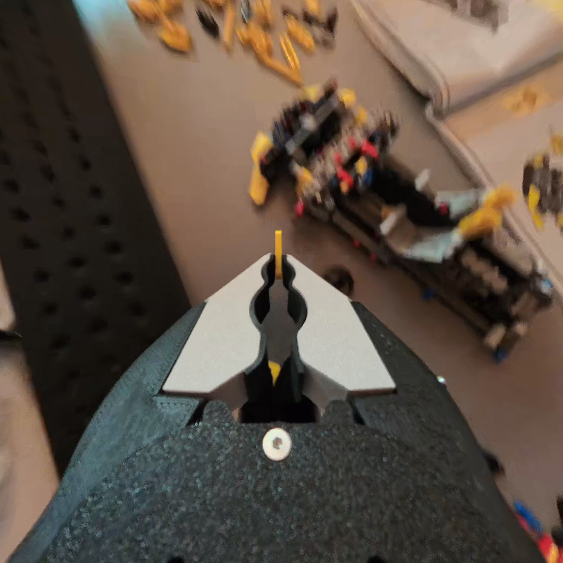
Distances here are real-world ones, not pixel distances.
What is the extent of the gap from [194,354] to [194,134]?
7.52 inches

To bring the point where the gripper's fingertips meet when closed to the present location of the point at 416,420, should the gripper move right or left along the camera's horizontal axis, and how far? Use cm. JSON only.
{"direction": "right", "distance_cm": 3.4}

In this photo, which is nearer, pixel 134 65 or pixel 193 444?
pixel 193 444

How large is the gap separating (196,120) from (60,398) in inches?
8.58

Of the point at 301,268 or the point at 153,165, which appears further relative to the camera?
the point at 153,165

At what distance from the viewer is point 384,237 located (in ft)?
0.545

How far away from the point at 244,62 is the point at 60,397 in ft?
0.933

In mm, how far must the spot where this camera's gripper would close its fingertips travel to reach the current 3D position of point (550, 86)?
290

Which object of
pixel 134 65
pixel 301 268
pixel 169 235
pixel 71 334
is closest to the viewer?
pixel 301 268

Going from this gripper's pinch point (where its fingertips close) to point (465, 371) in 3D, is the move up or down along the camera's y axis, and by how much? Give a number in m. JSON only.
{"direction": "down", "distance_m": 0.081}

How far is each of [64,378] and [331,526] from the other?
172 millimetres

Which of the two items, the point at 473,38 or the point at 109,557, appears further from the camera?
the point at 473,38

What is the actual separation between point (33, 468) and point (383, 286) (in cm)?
25.8

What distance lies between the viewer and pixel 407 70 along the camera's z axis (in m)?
0.200

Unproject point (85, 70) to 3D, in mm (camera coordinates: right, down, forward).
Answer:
(-148, -159, 178)

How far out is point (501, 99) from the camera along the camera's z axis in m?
0.203

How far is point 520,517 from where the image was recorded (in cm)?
15.6

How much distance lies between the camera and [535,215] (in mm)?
191

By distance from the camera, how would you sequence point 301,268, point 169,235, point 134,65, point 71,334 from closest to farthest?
point 301,268
point 71,334
point 169,235
point 134,65

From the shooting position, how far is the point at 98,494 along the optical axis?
0.141ft

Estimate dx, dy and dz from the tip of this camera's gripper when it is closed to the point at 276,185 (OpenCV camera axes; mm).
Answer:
(-3, -62, 37)

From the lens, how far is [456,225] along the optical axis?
0.479 feet

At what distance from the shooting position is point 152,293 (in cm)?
15.2

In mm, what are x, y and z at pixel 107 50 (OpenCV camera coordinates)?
(-148, -196, 200)

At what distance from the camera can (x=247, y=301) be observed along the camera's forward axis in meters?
0.095

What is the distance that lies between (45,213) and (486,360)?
32.3 cm

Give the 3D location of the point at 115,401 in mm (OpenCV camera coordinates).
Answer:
(-43, 31, 61)
